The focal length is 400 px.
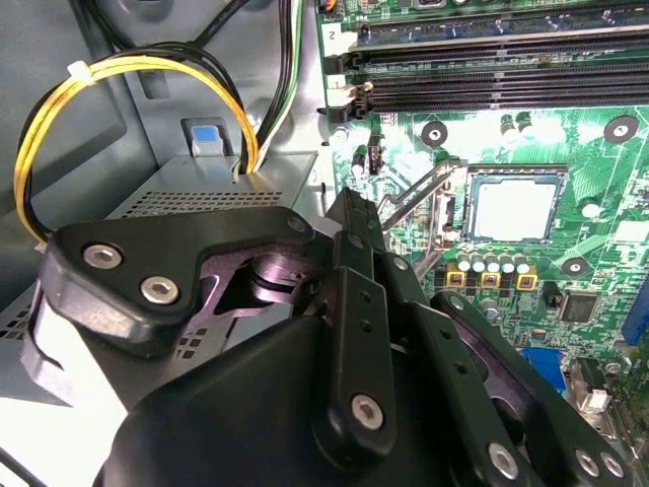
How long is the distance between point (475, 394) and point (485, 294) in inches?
6.67

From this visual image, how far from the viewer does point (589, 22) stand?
0.419ft

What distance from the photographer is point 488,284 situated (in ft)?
0.723

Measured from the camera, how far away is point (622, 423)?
0.229 meters

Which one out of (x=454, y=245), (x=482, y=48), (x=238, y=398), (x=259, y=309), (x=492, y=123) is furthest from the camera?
(x=454, y=245)

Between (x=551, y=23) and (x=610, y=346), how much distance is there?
198 millimetres

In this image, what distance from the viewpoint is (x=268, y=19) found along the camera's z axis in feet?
0.585

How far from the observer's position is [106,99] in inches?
7.75

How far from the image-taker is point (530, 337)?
0.813ft

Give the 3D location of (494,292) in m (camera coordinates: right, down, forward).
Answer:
(0.099, 0.030, 0.233)

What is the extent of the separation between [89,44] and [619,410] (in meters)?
0.345

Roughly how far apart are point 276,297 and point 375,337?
0.038m

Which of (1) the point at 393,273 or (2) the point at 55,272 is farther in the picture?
(1) the point at 393,273

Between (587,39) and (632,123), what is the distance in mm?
44

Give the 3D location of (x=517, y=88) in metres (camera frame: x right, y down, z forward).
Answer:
(0.079, -0.062, 0.161)

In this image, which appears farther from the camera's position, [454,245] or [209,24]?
[454,245]

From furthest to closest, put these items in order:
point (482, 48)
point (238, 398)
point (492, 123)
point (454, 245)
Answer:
1. point (454, 245)
2. point (492, 123)
3. point (482, 48)
4. point (238, 398)

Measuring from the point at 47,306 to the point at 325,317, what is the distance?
2.11 inches

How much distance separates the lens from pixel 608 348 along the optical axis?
0.787ft

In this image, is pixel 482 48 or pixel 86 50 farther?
pixel 86 50

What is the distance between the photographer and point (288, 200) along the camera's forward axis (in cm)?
17.6

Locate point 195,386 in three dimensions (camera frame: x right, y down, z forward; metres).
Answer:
(-0.020, 0.022, 0.062)

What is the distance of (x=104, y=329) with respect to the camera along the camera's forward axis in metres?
0.067
